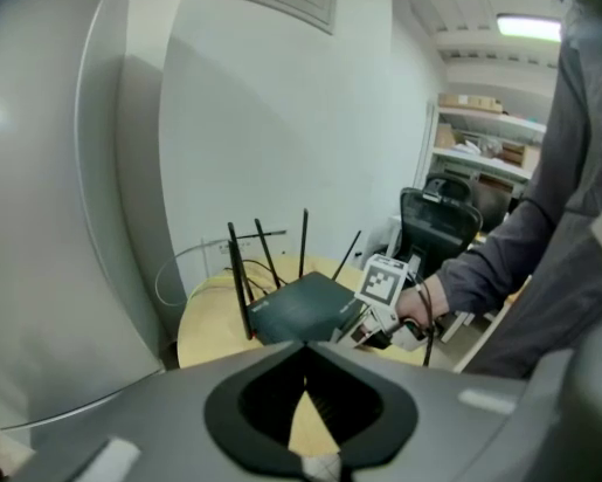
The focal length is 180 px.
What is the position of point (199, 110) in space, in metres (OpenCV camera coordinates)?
(-0.268, -0.356, 0.385)

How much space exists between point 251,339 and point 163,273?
1.806ft

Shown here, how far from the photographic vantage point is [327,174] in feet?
2.319

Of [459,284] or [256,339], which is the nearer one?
[459,284]

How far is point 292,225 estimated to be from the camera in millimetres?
702

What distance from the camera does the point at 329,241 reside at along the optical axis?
85.9cm

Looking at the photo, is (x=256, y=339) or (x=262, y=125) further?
(x=262, y=125)

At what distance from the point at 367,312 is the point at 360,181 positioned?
2.384ft

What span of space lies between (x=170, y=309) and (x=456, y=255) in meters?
1.449

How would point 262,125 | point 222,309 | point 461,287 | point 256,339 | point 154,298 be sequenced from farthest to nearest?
point 154,298, point 262,125, point 222,309, point 256,339, point 461,287

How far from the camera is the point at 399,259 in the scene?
3.630 feet

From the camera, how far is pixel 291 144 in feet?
1.880

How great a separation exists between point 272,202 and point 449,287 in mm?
556

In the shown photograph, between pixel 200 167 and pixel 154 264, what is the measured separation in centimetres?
47.3

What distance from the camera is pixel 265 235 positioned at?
635 millimetres

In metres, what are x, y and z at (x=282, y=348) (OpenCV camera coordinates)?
(-0.011, 0.061, 0.090)

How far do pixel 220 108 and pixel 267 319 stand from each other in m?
0.557

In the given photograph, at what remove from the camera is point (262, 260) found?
624mm

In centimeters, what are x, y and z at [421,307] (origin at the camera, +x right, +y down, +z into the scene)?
(18.8, 9.9, 23.0)

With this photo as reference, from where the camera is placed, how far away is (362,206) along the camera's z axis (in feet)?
2.992

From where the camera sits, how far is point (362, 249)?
147.1cm

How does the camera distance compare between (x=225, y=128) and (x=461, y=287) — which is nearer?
(x=461, y=287)

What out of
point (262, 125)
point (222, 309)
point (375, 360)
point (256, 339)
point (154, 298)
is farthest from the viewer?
point (154, 298)
